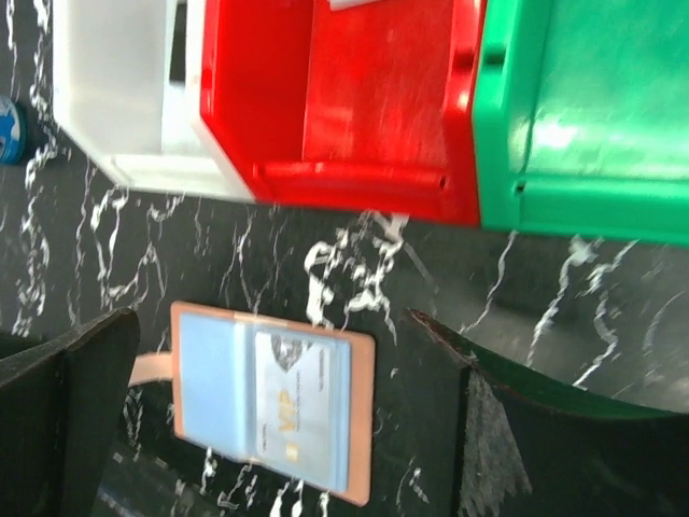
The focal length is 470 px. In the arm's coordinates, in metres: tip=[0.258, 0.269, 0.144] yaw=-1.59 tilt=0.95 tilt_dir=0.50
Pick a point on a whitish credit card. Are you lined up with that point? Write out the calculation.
Whitish credit card: pixel (295, 417)
Going straight down, the gripper lands at: (403, 278)
Offset right in the picture ≈ -0.064 m
Offset up in the picture ≈ -0.090 m
Picture right, in the arm's axes = (cos(yaw), sin(yaw)) = (cos(-1.59), sin(-1.59)) = (-0.019, -1.000)
Picture up, in the arm's axes = (-sin(yaw), cos(yaw)) = (1.000, -0.019)
Move = offset right * picture right + offset up * picture up = -0.064 * (-0.019, -1.000) + (-0.090) * (1.000, -0.019) = (-0.089, 0.066) m
New position = tip + move = (0.258, 0.269) + (-0.089, 0.066) = (0.169, 0.335) m
Distance to move = sqrt((-0.089)^2 + 0.066^2) = 0.111 m
Lined up (within 0.02 m)? 0.111 >= 0.02, so no
